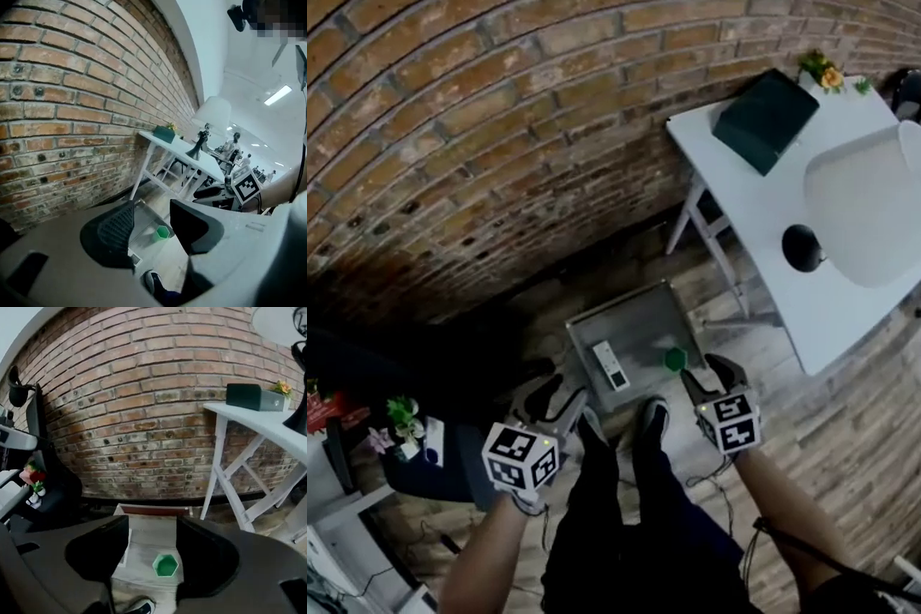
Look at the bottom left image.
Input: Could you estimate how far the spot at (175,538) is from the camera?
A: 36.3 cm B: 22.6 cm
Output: A: 36.3 cm
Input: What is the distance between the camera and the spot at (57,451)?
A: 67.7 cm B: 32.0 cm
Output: A: 67.7 cm
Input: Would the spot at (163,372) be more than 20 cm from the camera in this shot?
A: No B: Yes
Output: B: Yes
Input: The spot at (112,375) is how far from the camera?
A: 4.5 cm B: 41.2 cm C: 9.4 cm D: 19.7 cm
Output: B: 41.2 cm
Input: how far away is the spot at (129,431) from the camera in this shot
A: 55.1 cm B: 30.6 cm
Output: A: 55.1 cm
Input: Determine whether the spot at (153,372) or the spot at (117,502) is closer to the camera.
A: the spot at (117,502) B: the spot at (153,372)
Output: B: the spot at (153,372)
